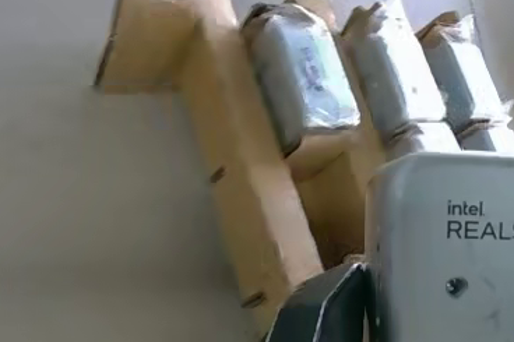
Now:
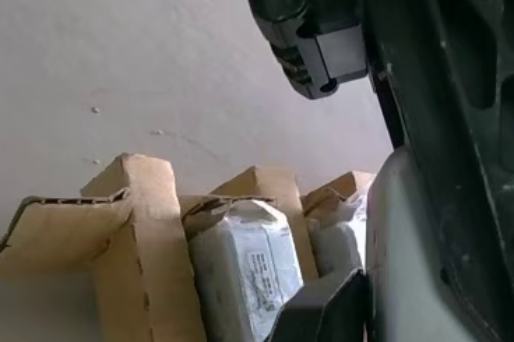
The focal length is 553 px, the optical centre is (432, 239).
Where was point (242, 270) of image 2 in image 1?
[292, 58]
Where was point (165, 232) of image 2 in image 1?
[228, 37]
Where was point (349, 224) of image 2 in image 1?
[379, 33]
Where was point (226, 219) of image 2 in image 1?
[275, 18]
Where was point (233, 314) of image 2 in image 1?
[290, 95]
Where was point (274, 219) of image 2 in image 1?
[314, 22]
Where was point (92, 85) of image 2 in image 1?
out of view
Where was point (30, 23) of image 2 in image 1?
out of view
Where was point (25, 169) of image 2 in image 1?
[111, 6]
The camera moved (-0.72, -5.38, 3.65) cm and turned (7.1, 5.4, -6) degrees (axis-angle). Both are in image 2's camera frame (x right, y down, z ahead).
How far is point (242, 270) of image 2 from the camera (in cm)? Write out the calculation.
Match in image 1: (292, 58)
Lens distortion: small
Without the rotation = (292, 58) rotated by (-7.1, -5.4, 6) degrees = (257, 111)
Shift in y = 111 - 270 = -159 px
Pixels from centre = 111 - 239 = -128 px
Depth = (focal length · move down - pixels from centre · move ahead) / shift = (553 · (-5.38) - (-128) · 3.65) / (-159) = (-2975.14 - (-467.2)) / (-159) = -2507.94 / (-159) = 15.8 cm
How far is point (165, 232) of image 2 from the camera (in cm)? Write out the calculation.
Match in image 1: (228, 37)
Lens distortion: small
Without the rotation = (228, 37) rotated by (-7.1, -5.4, 6) degrees = (195, 83)
Shift in y = 83 - 232 = -149 px
Pixels from centre = 83 - 239 = -156 px
Depth = (focal length · move down - pixels from centre · move ahead) / shift = (553 · (-5.38) - (-156) · 3.65) / (-149) = (-2975.14 - (-569.4)) / (-149) = -2405.74 / (-149) = 16.1 cm
